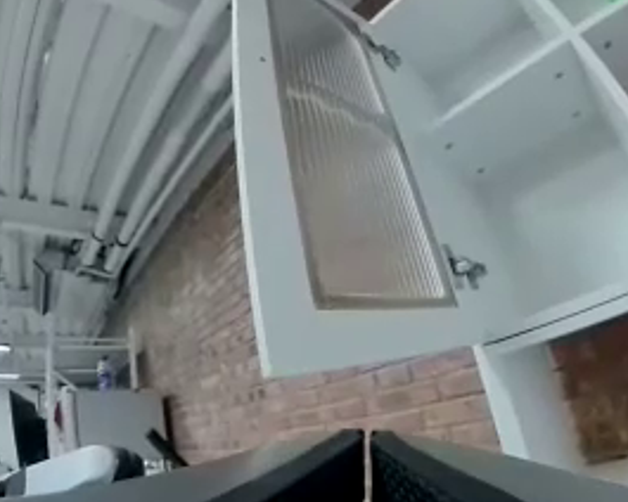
Query: Report the depth value at the point at 238,439. [inches] Return JSON.
Result: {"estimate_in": 56.2}
Query: What depth would a depth sensor at the camera report for the point at 72,264, in inches? Return JSON.
Result: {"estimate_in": 117.1}
Query: How far is the point at 477,31 located from the point at 238,439, in inches? Return JSON.
Result: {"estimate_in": 64.7}
Query: distance from camera to the point at 460,107, in inches? Return JSON.
Result: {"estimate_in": 18.3}
Query: Give me the depth of the point at 285,223. [inches] Return JSON.
Result: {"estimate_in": 11.4}
Query: Report the depth value at the point at 167,446. [inches] Return JSON.
Result: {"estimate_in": 47.4}
